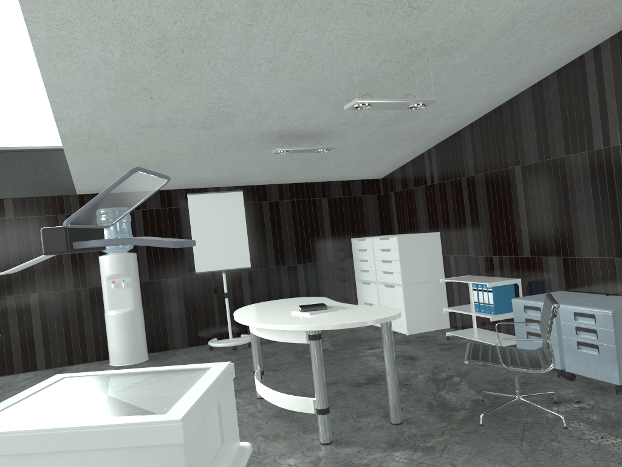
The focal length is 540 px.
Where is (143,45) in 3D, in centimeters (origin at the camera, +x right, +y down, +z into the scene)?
(-104, -116, 333)

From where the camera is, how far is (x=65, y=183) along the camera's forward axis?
6293 millimetres

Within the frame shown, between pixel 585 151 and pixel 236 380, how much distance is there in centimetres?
363

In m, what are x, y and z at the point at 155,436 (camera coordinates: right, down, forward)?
(-0.33, 0.43, 1.14)

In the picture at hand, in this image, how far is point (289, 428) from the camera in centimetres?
364

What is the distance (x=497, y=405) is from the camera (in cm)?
373

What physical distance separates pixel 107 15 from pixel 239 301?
4.50 meters

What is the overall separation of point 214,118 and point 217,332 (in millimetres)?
3179

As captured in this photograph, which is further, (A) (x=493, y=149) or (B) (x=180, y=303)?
(B) (x=180, y=303)

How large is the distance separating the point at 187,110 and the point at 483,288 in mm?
3248

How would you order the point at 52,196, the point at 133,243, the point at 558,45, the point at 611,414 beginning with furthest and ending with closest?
the point at 52,196 > the point at 558,45 > the point at 611,414 > the point at 133,243

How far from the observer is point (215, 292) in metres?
6.86

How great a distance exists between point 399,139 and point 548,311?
10.1 feet

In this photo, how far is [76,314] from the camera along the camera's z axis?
20.6 ft

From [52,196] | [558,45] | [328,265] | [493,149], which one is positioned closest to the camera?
[558,45]

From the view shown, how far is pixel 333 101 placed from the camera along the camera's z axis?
464cm

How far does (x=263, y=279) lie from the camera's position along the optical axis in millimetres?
7080

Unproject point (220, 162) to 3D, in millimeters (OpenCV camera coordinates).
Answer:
(-994, -775, 5898)

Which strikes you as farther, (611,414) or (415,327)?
(415,327)

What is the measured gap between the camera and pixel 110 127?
178 inches

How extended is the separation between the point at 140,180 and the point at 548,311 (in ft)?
9.23

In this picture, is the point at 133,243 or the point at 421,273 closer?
the point at 133,243

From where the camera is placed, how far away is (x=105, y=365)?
6154 millimetres
